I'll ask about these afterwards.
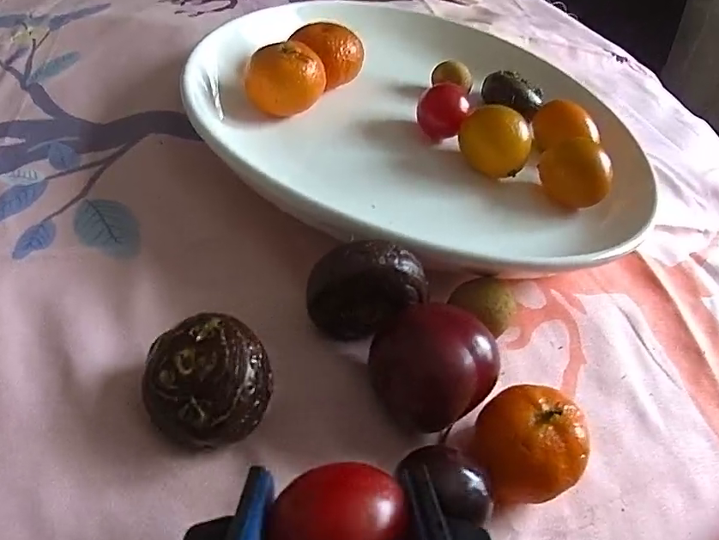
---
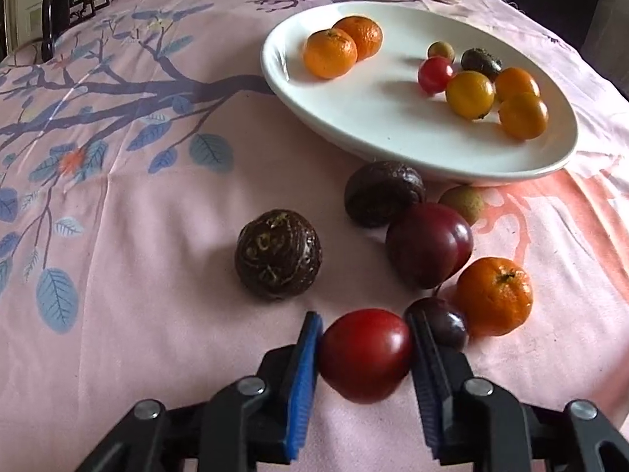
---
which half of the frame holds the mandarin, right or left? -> right
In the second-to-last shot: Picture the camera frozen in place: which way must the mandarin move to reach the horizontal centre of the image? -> left
